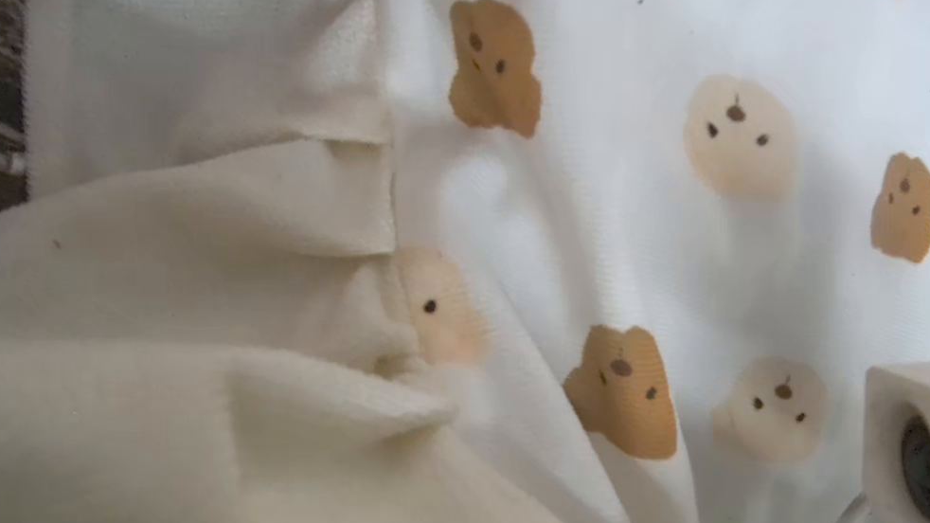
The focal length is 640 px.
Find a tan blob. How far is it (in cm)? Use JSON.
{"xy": [617, 389], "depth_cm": 15.3}
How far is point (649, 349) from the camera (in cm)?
15.5
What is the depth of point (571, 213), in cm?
14.7
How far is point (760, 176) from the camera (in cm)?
16.7
